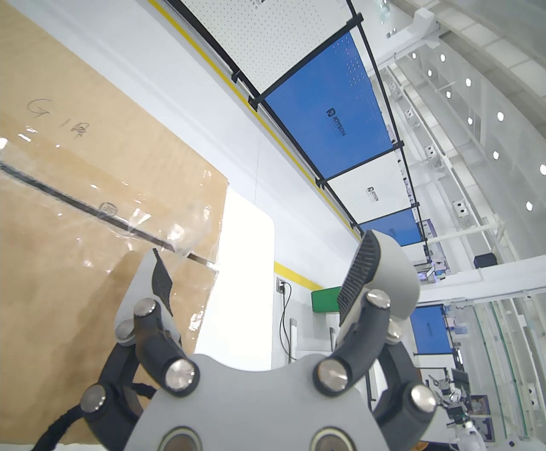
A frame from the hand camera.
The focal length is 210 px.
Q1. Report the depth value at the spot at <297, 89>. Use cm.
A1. 199.4

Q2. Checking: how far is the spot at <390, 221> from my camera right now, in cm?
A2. 371.8

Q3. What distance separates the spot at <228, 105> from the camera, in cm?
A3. 179.4

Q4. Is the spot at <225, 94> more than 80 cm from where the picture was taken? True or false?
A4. true

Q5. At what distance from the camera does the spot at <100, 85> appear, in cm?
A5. 15.9

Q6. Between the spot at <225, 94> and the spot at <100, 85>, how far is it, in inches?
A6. 78.8

